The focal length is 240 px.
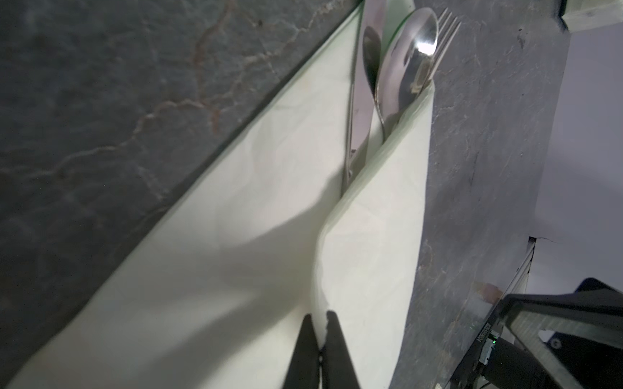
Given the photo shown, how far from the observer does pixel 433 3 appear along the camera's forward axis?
13.2 centimetres

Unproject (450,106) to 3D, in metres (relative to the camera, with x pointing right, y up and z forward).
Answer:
(0.097, 0.058, 0.167)

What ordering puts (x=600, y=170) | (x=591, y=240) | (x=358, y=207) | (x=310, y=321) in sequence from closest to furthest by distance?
(x=310, y=321), (x=358, y=207), (x=600, y=170), (x=591, y=240)

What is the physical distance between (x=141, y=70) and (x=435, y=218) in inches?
7.59

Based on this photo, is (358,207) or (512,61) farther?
(512,61)

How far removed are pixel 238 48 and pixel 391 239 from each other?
0.371ft

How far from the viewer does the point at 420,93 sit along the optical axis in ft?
0.422

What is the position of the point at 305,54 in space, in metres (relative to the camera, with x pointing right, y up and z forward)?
(-0.002, 0.049, 0.089)

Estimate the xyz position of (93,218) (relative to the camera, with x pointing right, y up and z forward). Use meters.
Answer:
(-0.055, -0.006, 0.062)

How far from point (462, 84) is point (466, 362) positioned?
33.4cm

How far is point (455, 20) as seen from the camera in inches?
5.90

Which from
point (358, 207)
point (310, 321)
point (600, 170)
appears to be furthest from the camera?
point (600, 170)

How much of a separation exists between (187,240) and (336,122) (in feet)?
0.224

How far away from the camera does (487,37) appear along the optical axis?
7.20 inches

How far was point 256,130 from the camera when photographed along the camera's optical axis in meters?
0.082

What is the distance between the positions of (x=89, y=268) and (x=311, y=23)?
9.9 cm

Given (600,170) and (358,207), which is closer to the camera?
(358,207)

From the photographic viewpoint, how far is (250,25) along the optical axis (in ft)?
0.249

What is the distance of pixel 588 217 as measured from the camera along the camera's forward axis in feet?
1.495

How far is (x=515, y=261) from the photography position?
431mm

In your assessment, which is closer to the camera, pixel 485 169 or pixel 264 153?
pixel 264 153

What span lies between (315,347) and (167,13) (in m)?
0.097

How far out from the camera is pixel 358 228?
0.118 meters
